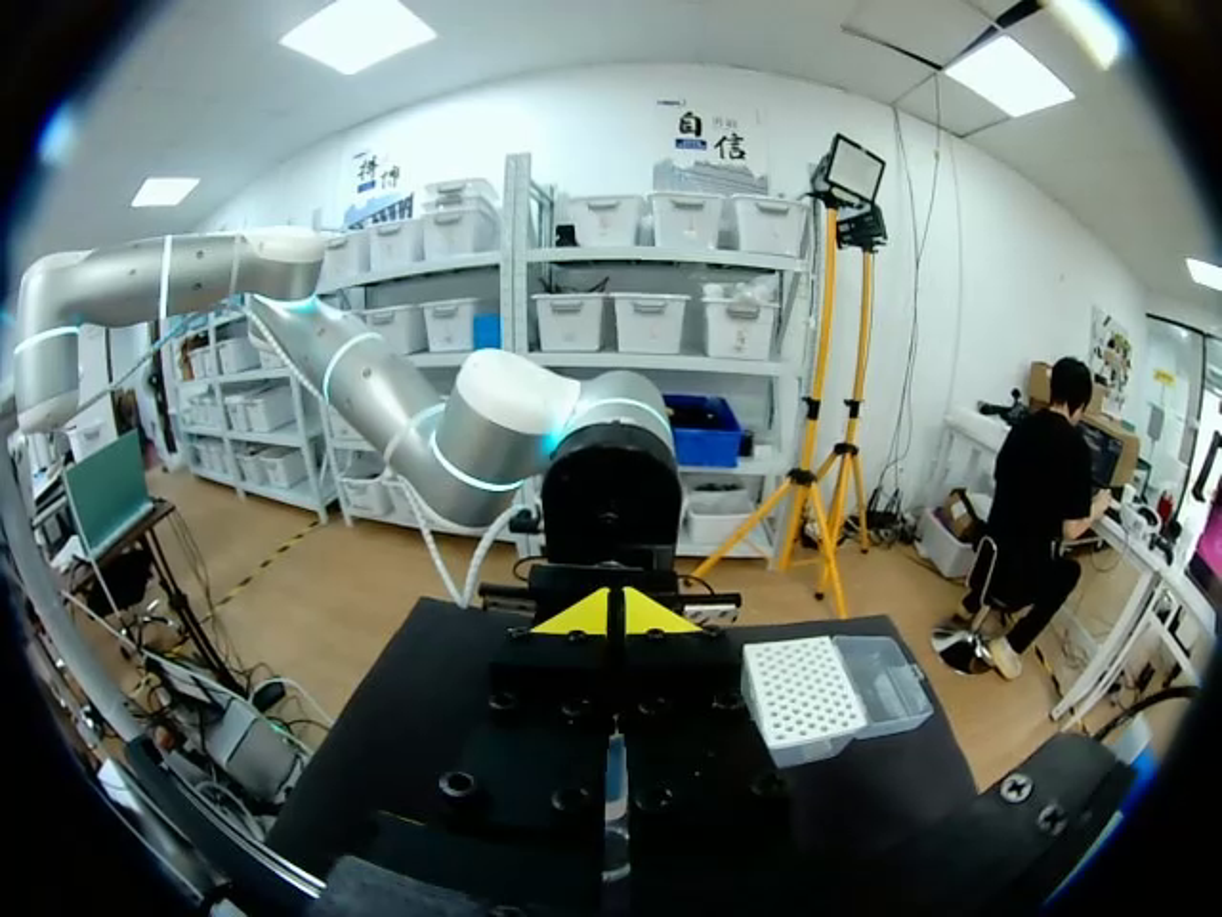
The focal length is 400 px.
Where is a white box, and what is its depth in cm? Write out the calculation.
Location: (646, 316)
Edge pixels: (617, 322), (682, 322)
Apparent span = 682 - 617 = 65 px
Real span ≈ 24.5 cm
Distance from the camera = focal length × real span / apparent span = 400 × 24.5 / 65 = 150.8 cm
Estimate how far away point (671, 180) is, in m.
1.68
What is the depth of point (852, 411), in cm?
153.2
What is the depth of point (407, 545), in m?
1.86
